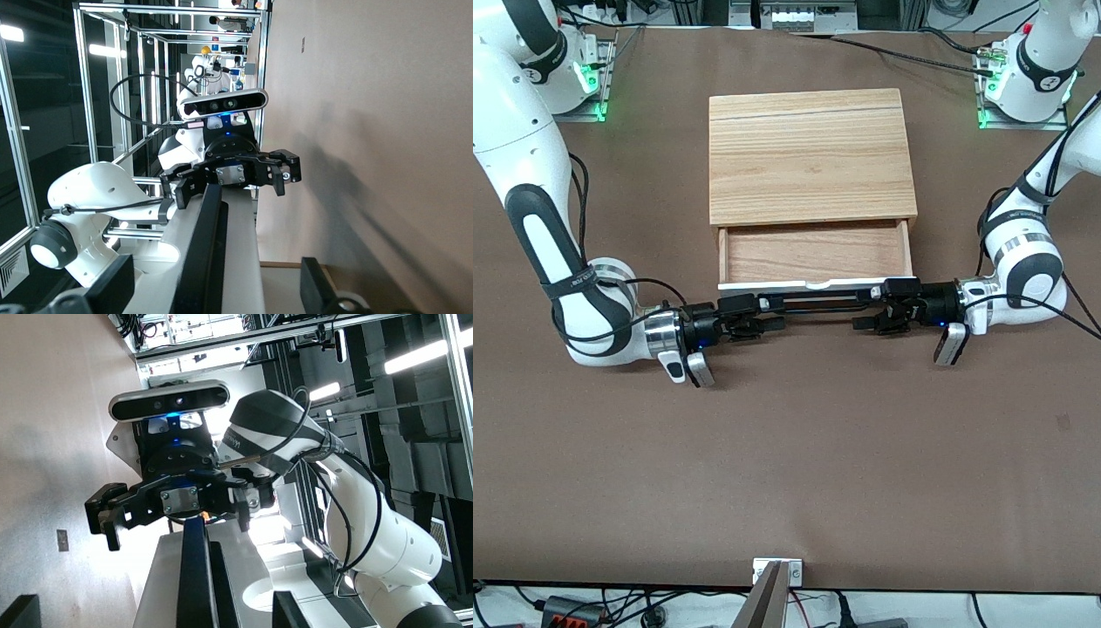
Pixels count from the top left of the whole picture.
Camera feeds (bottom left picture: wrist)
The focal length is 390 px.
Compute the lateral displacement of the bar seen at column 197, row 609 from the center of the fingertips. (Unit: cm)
right: 1.6
